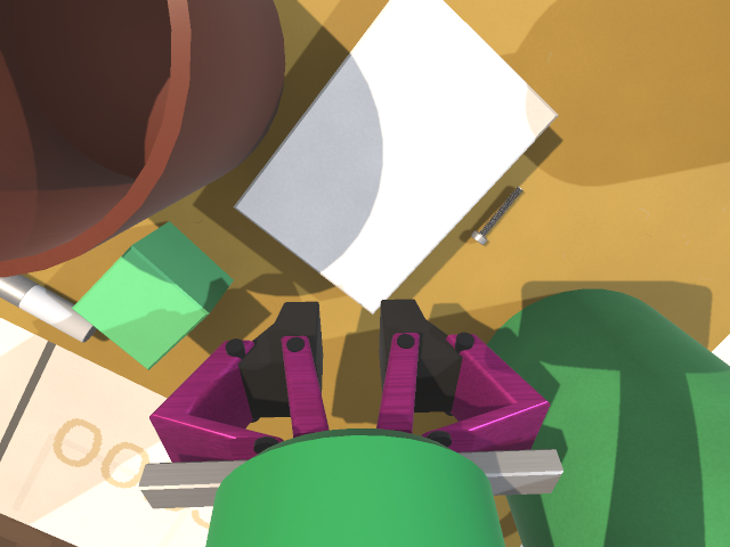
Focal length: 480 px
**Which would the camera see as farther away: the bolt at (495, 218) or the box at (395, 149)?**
the bolt

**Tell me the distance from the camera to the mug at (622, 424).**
around 119mm

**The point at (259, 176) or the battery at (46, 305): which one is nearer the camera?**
the point at (259, 176)

